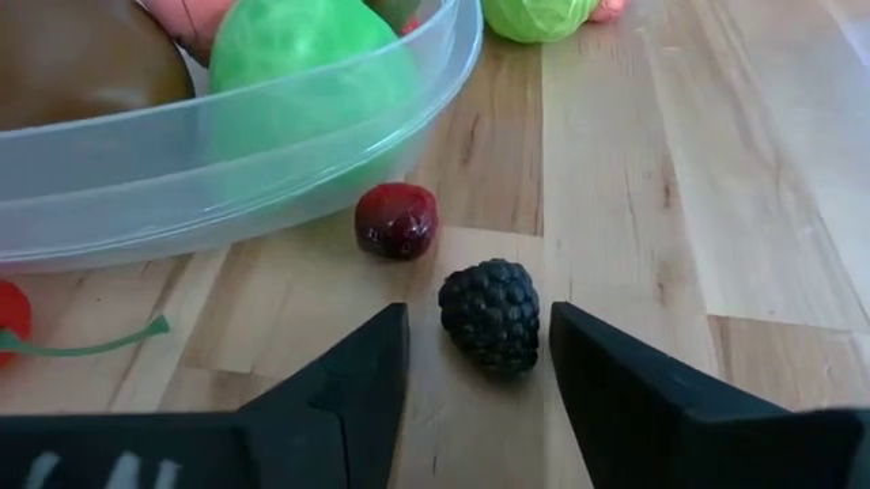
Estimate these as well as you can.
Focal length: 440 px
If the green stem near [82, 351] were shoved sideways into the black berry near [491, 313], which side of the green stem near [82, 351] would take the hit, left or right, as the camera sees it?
right
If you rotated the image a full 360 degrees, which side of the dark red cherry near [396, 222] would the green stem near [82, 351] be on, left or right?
left
